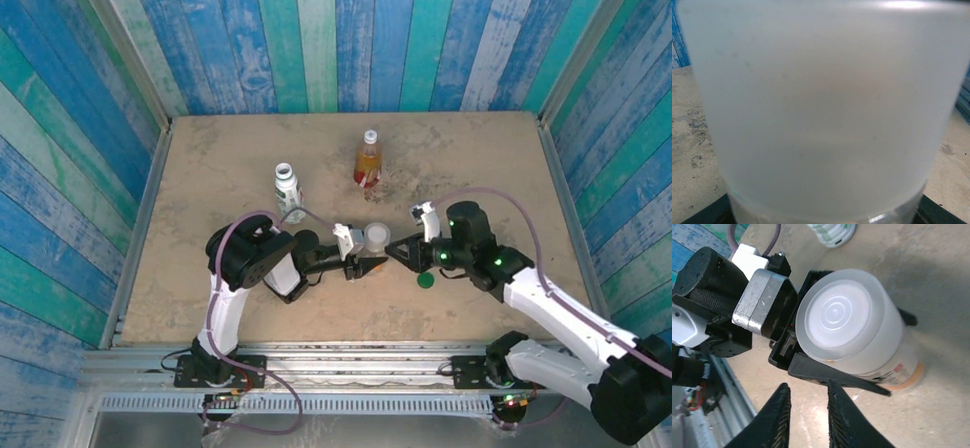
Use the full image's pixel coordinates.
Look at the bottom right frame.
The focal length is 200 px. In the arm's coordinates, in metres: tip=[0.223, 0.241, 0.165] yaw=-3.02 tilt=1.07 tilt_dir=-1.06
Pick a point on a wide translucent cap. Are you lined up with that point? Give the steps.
Wide translucent cap: at (839, 317)
Going straight down, the gripper lands at: (898, 408)
Gap right in the image ~ 0.016 m, after correcting for the viewing angle (in raw pixels, the point is left of the landing spot)
Gap up in the image ~ 0.038 m
Image right, in the arm's axes = (cos(yaw), sin(yaw)) = (cos(-3.02), sin(-3.02)) = (-0.993, -0.121)
Image up, in the arm's axes = (-sin(yaw), cos(yaw)) = (0.121, -0.993)
Move = gap right * image right + gap up * image up = 0.016 * (-0.993, -0.121) + 0.038 * (0.121, -0.993) = (-0.011, -0.040) m
New position = tip + move = (0.223, 0.241) + (-0.011, -0.040) = (0.212, 0.201) m
Distance to move = sqrt((-0.011)**2 + (-0.040)**2) = 0.041 m
Lined up (within 0.02 m)? 0.041 >= 0.02, so no
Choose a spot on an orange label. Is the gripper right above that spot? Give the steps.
Orange label: at (905, 375)
Going straight down, the gripper lands at: (898, 408)
Gap right in the image ~ 0.025 m
Gap up in the image ~ 0.021 m
Image right, in the arm's axes = (cos(yaw), sin(yaw)) = (cos(-3.02), sin(-3.02)) = (-0.993, -0.121)
Image up, in the arm's axes = (-sin(yaw), cos(yaw)) = (0.121, -0.993)
Move = gap right * image right + gap up * image up = 0.025 * (-0.993, -0.121) + 0.021 * (0.121, -0.993) = (-0.022, -0.024) m
New position = tip + move = (0.223, 0.241) + (-0.022, -0.024) = (0.201, 0.217) m
Distance to move = sqrt((-0.022)**2 + (-0.024)**2) = 0.033 m
Lined up (within 0.02 m)? 0.033 >= 0.02, so no
